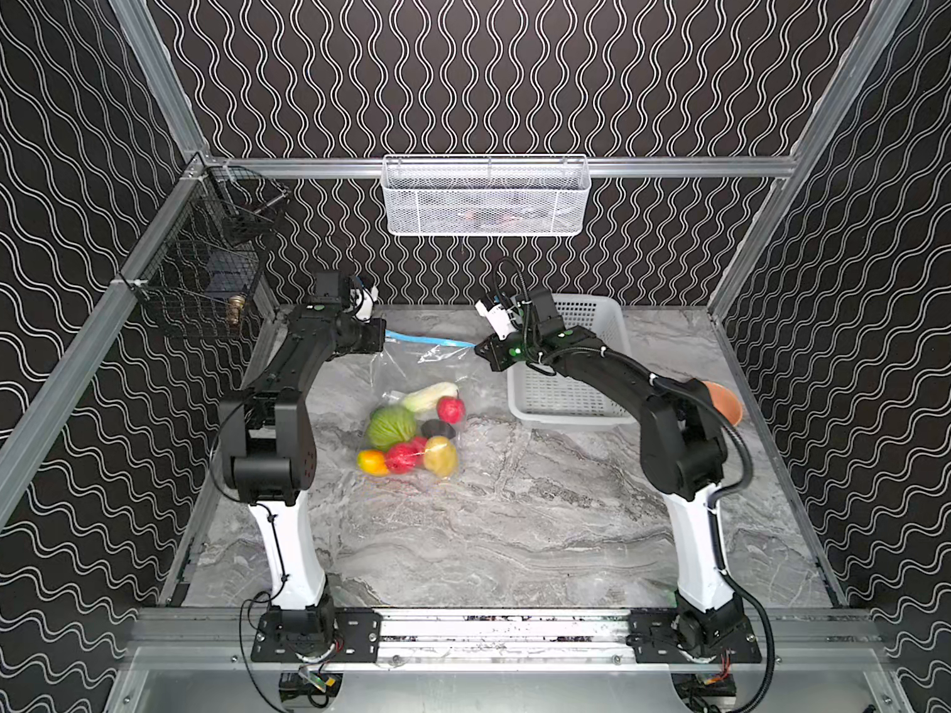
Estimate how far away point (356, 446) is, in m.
1.00
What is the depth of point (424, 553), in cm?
84.8
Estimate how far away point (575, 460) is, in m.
0.97
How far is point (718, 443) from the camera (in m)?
0.60
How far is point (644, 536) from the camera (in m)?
0.87
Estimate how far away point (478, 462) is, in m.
0.96
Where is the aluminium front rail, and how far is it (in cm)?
(823, 640), 77.2 cm
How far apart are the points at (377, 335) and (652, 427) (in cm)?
52.0
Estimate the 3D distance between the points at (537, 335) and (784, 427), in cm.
62.5
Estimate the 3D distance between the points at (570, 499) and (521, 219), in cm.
55.2
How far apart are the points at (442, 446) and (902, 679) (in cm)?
80.6
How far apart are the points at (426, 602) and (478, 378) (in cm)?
47.6
